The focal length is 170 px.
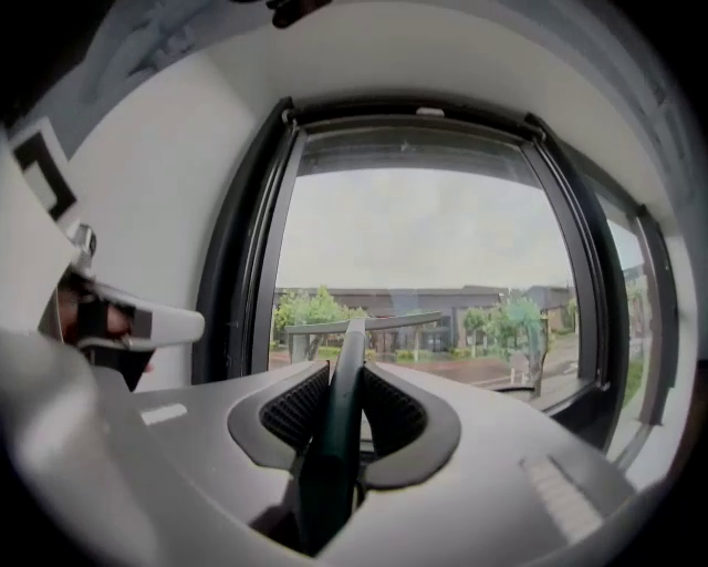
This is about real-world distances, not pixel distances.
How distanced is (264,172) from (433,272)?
438 millimetres

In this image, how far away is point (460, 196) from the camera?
367 millimetres

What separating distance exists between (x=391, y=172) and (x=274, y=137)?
327 mm

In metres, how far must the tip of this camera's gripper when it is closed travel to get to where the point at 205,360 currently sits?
0.25

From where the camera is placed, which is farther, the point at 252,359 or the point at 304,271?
the point at 304,271

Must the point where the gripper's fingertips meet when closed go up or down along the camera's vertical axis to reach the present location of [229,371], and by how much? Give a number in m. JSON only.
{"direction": "down", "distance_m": 0.097}

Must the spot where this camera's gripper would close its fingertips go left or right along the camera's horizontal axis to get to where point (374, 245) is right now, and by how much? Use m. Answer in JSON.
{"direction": "right", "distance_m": 0.058}

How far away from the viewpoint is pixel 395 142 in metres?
0.41

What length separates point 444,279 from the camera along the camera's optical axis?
34.5cm

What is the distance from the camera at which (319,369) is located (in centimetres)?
8.8

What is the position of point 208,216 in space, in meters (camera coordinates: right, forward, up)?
(-0.260, 0.236, 0.115)

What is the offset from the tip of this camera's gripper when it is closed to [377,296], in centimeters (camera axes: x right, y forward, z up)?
(6.2, 24.9, 1.8)

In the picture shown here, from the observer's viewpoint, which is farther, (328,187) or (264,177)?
(328,187)

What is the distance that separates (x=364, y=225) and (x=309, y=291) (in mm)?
202

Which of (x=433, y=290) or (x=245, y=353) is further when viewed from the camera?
(x=433, y=290)

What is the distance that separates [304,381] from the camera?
7.3 centimetres

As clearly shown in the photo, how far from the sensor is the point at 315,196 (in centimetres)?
41.4

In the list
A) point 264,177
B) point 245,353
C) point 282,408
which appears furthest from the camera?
point 264,177

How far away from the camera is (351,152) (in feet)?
1.40

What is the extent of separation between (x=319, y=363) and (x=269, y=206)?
32.4 cm

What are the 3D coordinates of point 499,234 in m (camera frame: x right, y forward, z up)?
(0.377, 0.337, 0.117)

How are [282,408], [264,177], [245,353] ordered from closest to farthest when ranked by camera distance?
[282,408]
[245,353]
[264,177]

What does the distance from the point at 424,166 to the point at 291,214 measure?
0.39 metres

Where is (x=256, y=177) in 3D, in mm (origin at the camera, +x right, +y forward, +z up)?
(-208, 300, 221)

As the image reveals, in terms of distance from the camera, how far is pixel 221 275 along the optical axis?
0.24 metres

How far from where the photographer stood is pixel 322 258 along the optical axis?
1.247ft

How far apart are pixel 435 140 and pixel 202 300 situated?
0.71m
